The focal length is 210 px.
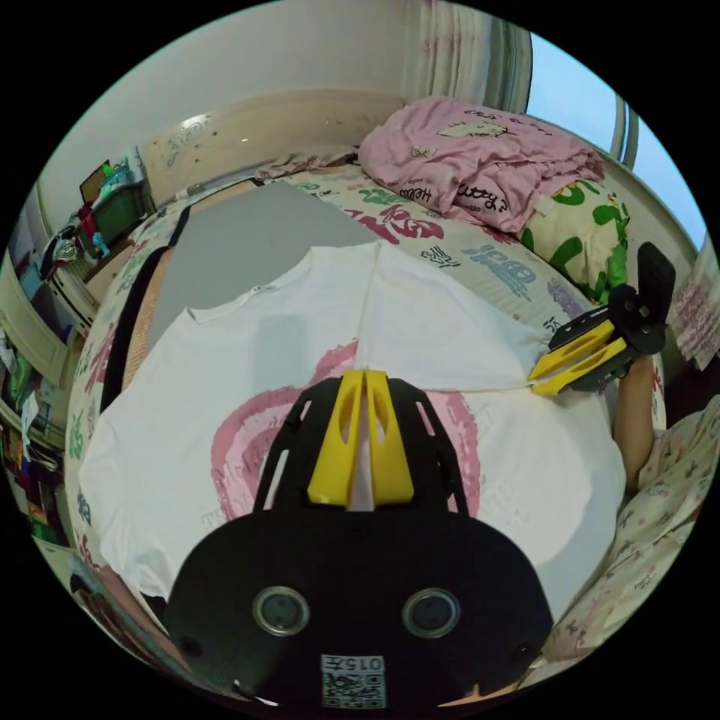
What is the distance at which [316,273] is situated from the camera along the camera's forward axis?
0.934 ft

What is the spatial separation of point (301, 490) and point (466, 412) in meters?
0.178

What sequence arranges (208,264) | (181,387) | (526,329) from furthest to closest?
(208,264)
(526,329)
(181,387)

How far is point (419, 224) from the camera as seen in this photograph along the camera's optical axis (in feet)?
1.270

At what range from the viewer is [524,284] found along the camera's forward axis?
318 millimetres

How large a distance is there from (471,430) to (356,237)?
0.367 m

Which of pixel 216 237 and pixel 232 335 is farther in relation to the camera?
pixel 216 237

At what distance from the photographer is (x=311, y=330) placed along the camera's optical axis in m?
0.235

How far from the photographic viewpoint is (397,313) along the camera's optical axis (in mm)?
250

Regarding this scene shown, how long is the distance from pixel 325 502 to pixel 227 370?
208 mm

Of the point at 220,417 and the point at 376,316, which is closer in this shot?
the point at 220,417

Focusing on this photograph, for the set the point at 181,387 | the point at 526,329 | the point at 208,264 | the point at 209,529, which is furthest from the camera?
the point at 208,264

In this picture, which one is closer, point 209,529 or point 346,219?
point 209,529

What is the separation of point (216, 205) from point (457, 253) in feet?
3.092

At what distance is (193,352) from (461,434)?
0.324 metres

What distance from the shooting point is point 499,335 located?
242 millimetres

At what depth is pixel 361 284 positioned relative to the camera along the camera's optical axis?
0.276m

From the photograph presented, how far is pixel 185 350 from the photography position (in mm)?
222

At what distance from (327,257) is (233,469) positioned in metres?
0.305

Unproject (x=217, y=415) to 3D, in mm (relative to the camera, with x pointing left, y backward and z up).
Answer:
(148, -183, -49)

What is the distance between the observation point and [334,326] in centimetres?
23.8

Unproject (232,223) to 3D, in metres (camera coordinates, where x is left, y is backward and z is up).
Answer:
(0.361, -0.436, 0.399)

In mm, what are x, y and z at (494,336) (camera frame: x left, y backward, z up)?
(-171, -240, 40)
